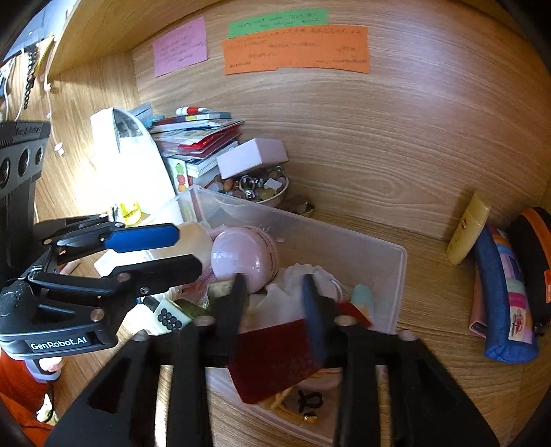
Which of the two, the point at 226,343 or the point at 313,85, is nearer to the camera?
the point at 226,343

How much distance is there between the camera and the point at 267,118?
28.1 centimetres

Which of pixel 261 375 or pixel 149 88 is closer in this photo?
pixel 261 375

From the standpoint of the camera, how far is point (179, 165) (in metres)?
0.265

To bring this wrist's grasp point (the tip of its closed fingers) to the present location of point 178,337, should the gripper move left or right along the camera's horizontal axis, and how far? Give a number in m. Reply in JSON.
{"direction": "left", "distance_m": 0.038}

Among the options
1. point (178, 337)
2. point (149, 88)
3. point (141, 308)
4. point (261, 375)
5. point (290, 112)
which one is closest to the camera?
point (178, 337)

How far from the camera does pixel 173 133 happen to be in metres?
0.257

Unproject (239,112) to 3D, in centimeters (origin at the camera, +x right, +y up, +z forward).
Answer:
(-5.1, 17.9, 29.4)

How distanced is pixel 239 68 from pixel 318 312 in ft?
1.047

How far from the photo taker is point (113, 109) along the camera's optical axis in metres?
0.160

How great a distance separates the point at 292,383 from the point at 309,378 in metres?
0.044

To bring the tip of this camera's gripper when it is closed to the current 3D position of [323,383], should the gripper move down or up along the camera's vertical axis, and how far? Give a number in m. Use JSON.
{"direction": "down", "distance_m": 0.078}

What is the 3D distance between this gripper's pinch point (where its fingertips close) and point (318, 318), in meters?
0.053

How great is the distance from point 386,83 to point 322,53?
0.086 meters

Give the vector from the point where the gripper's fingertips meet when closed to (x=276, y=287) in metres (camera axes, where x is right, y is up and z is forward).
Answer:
(0.001, -0.009, 0.028)

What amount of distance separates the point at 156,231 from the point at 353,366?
5.74 inches

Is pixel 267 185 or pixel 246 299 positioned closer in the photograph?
pixel 246 299

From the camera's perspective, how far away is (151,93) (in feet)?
1.076

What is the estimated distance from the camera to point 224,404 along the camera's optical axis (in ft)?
0.433

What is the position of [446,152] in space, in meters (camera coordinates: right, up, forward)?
(0.218, 0.095, 0.187)

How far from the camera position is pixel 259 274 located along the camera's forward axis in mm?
171

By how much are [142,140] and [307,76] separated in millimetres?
233

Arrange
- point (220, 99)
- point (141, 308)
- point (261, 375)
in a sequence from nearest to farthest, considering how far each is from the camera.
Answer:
point (261, 375) < point (141, 308) < point (220, 99)

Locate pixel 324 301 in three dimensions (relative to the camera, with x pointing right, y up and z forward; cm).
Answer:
(2.4, -3.4, 9.1)

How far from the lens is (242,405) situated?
13.1 cm

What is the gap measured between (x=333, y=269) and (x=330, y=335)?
15.3 centimetres

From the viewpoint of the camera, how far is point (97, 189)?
326 mm
